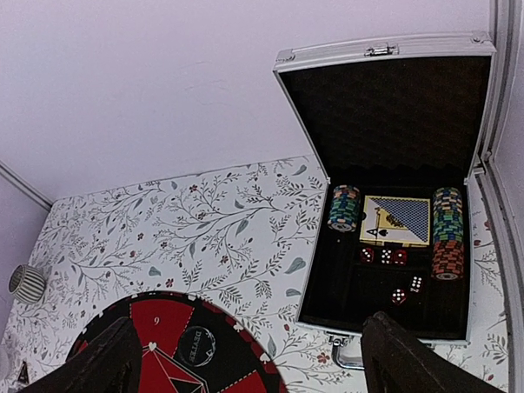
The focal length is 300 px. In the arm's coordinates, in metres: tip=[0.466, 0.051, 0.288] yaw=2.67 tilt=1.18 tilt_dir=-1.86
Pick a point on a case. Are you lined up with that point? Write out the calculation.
Case: at (391, 110)
Spot straight below the gripper: (346, 367)
Offset right in the picture ~ 0.112 m
Offset up in the picture ~ 0.211 m
Picture right, in the arm's axes = (cos(yaw), sin(yaw)) = (cos(2.67), sin(2.67)) = (-0.891, 0.454)
Picture up, in the arm's axes = (-sin(yaw), cos(yaw)) = (-0.454, -0.891)
Move = offset right * picture right + offset up * picture up = 0.112 * (-0.891, 0.454) + 0.211 * (-0.454, -0.891) = (-0.196, -0.137) m
Goal = tip + move = (0.466, 0.051) + (-0.196, -0.137) = (0.270, -0.086) m
Length of the move = sqrt((-0.196)**2 + (-0.137)**2) = 0.239 m
Lined up (within 0.02 m)? 0.239 >= 0.02, so no
